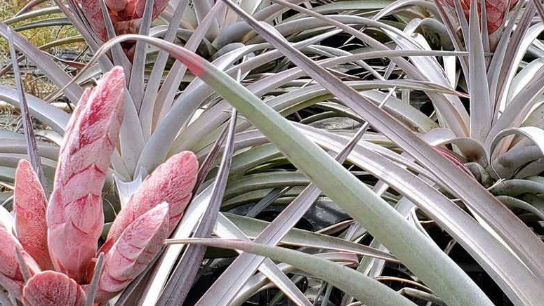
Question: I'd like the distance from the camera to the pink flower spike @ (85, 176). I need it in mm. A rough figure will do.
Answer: Approximately 569 mm

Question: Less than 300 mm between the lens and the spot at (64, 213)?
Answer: No

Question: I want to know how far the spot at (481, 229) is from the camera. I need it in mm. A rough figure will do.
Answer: Approximately 657 mm

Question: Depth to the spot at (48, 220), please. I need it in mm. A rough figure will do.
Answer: Approximately 577 mm

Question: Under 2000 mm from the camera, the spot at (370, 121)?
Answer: Yes

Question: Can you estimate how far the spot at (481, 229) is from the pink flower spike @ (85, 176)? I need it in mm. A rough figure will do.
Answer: Approximately 235 mm

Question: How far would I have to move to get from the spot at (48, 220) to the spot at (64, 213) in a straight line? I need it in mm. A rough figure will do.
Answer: Approximately 14 mm

